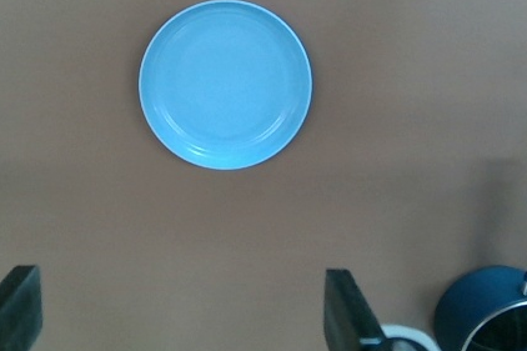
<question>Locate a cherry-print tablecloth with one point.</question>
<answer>No cherry-print tablecloth in view, so I can't say.</answer>
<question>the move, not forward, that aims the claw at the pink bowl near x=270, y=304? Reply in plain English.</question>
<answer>The camera can't see the pink bowl from here.</answer>
